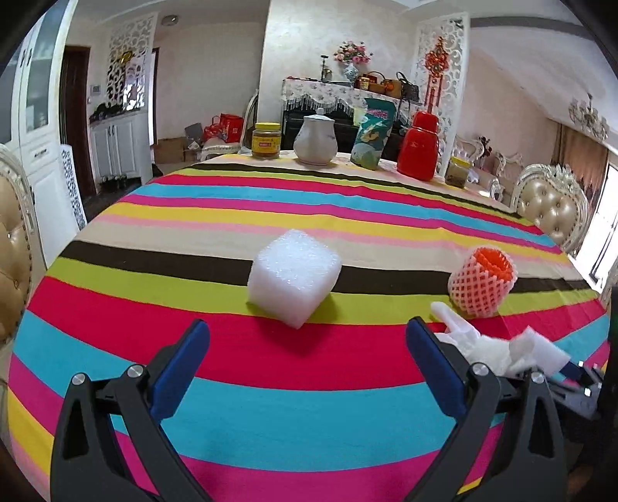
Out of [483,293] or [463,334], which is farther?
[483,293]

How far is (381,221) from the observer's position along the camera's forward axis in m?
0.404

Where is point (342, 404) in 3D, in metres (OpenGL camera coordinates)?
(0.025, -0.111, -0.150)

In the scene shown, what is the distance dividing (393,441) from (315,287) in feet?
0.449

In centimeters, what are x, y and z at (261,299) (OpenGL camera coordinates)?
(-4.1, -3.9, -20.4)

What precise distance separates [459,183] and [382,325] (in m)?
0.793

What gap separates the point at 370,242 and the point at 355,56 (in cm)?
258.3

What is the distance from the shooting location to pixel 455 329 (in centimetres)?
19.7

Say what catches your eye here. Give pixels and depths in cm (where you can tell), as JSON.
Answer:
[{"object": "yellow-lidded jar", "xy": [265, 140], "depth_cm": 64.4}, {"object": "white teapot", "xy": [315, 137], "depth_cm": 59.4}, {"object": "small jar", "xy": [458, 172], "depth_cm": 71.6}, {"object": "foam cube", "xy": [294, 276], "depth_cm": 18.6}, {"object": "fruit net", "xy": [481, 282]}, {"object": "red thermos", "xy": [419, 147], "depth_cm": 66.7}]

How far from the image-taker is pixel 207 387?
145 millimetres

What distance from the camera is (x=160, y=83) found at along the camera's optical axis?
2.481 m

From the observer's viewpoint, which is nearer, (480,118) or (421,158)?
(421,158)

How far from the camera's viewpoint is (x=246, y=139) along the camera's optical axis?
7.776 feet

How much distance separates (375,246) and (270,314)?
0.191 m

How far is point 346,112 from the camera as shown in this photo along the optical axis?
2092mm

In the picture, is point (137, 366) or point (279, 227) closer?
point (137, 366)

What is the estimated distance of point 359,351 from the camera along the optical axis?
19.1 cm

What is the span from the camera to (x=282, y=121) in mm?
2172
